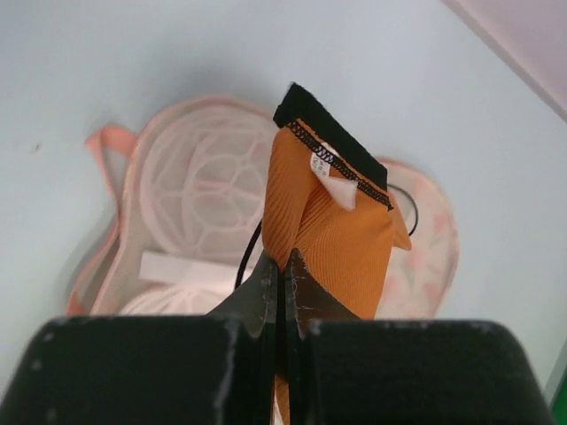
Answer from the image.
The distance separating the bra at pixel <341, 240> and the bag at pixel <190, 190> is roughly 18.4 centimetres.
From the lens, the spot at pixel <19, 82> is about 27.8 centimetres away.
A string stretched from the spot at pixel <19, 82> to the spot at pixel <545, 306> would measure 64.7 centimetres.
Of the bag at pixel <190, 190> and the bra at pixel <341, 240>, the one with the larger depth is the bag.
